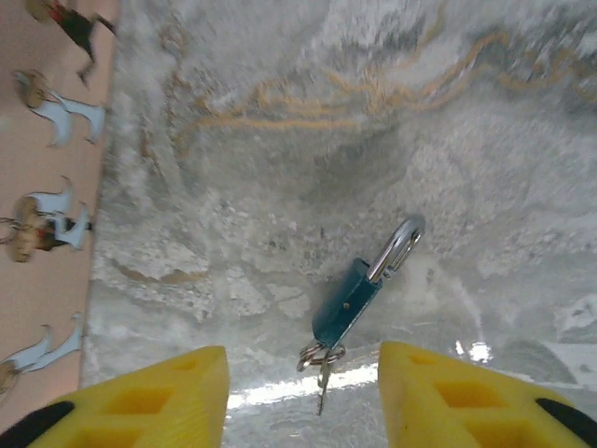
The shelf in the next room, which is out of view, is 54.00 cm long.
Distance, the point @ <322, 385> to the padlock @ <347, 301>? 1.6 inches
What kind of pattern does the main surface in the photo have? A grey marble-like pattern
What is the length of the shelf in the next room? 54.00 cm
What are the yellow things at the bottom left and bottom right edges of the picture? They are the fingers of the gripper.
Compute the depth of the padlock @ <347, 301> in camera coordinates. 4.7 inches
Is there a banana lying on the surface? No, there isn't.
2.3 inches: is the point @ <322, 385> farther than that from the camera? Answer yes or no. Yes
